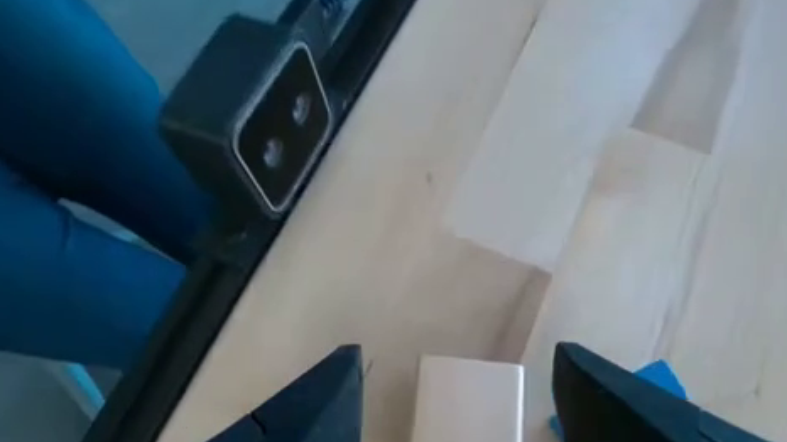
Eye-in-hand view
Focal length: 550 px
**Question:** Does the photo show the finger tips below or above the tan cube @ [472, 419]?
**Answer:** above

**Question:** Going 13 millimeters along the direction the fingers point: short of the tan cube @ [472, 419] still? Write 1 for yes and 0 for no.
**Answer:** 1

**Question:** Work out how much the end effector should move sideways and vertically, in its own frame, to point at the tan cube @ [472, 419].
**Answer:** 6 millimeters to the right / 31 millimeters down

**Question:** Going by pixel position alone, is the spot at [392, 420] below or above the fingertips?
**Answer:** below

